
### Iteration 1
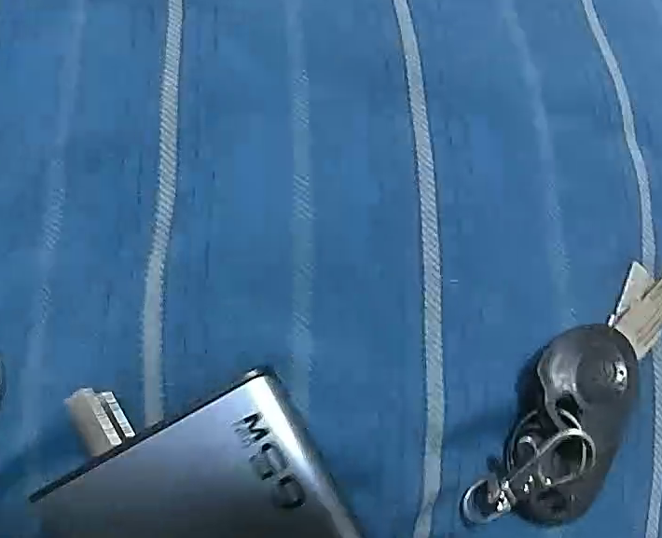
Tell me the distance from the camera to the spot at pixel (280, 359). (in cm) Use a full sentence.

The depth of the spot at pixel (280, 359) is 13.3 cm.

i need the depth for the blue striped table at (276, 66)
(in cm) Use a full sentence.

The depth at the blue striped table at (276, 66) is 15.6 cm.

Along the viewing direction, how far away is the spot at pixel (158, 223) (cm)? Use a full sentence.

The spot at pixel (158, 223) sits 14.2 cm from the camera.


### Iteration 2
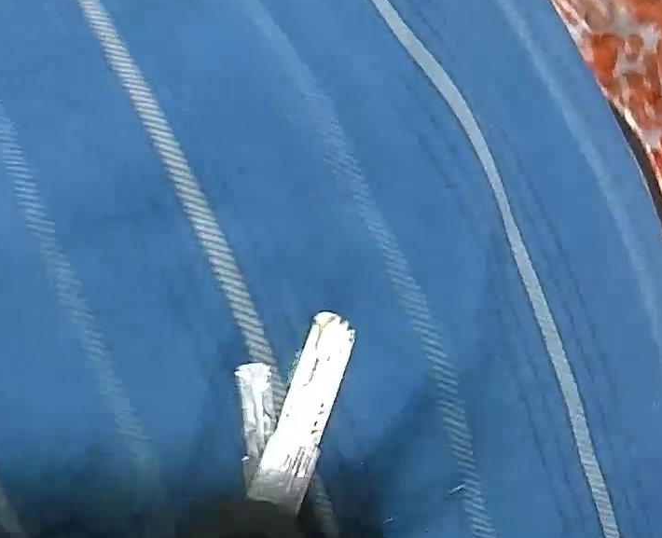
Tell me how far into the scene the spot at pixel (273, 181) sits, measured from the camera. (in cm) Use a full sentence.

The spot at pixel (273, 181) appears at a camera distance of 12.6 cm.

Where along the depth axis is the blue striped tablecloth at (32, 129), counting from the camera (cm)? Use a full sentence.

The distance from the camera to the blue striped tablecloth at (32, 129) is 11.8 cm.


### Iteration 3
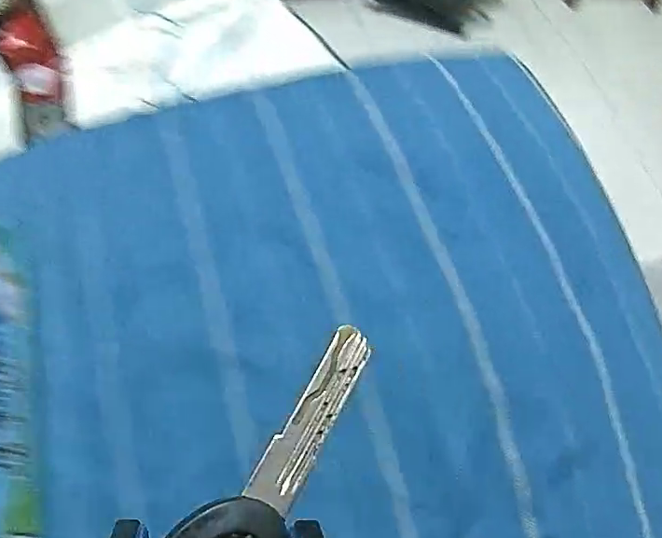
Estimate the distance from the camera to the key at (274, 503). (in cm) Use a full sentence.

The z-distance from the camera to the key at (274, 503) is 11.5 cm.

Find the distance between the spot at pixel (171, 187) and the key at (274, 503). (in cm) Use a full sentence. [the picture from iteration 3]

The estimated distance from the key at (274, 503) to the spot at pixel (171, 187) is 28.9 cm.

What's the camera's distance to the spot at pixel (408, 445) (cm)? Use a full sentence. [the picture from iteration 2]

The spot at pixel (408, 445) lies at roughly 12.0 cm from the camera.

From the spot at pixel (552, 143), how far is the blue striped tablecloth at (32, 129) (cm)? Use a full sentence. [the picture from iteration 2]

Between the spot at pixel (552, 143) and the blue striped tablecloth at (32, 129), the distance is 12.8 cm.

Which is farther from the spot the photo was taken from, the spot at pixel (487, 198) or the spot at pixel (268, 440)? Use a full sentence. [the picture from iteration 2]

Of the spot at pixel (487, 198) and the spot at pixel (268, 440), the more distant from the viewpoint is the spot at pixel (487, 198).

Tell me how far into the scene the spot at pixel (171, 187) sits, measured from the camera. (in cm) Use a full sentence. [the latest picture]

Looking through the camera, the spot at pixel (171, 187) is about 36.8 cm away.

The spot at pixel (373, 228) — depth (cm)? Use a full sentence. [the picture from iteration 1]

The spot at pixel (373, 228) has a depth from the camera of 14.4 cm.

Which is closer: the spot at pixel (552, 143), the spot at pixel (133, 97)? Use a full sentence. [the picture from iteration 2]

For the spot at pixel (552, 143) versus the spot at pixel (133, 97), closer to the camera is the spot at pixel (133, 97).

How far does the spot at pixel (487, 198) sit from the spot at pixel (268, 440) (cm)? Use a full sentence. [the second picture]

The distance of the spot at pixel (268, 440) from the spot at pixel (487, 198) is about 7.7 cm.

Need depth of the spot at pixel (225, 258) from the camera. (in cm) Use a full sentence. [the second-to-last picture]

The depth of the spot at pixel (225, 258) is 12.0 cm.

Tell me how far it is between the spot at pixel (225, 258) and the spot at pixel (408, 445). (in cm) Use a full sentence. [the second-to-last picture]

As the crow flies, the spot at pixel (225, 258) to the spot at pixel (408, 445) is 5.6 cm.

